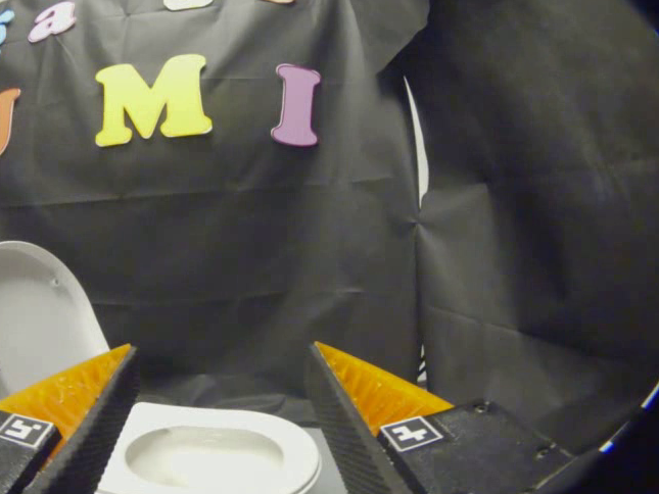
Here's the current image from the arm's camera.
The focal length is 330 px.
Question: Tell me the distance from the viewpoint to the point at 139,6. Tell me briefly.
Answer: Approximately 30.0in.

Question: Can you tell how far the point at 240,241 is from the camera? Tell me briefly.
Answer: Approximately 40.2in.

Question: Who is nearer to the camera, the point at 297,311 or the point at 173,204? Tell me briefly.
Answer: The point at 173,204 is closer to the camera.

